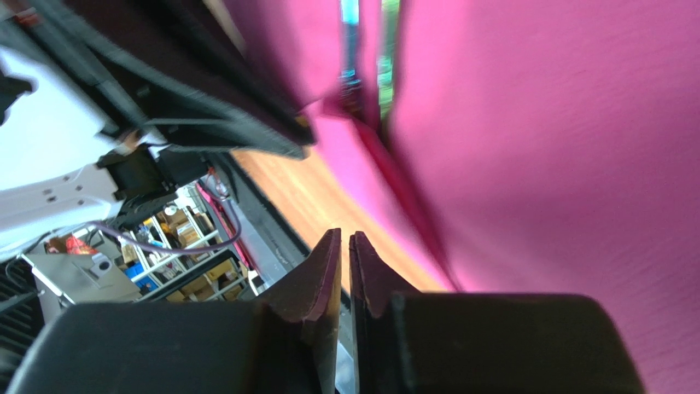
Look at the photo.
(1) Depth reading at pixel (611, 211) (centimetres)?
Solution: About 8.0 cm.
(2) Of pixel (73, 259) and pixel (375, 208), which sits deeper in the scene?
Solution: Pixel (73, 259).
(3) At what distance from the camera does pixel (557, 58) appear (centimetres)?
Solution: About 7.3 cm.
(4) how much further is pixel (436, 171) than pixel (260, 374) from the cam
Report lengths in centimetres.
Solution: About 8.7 cm.
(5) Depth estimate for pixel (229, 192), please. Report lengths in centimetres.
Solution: About 51.9 cm.
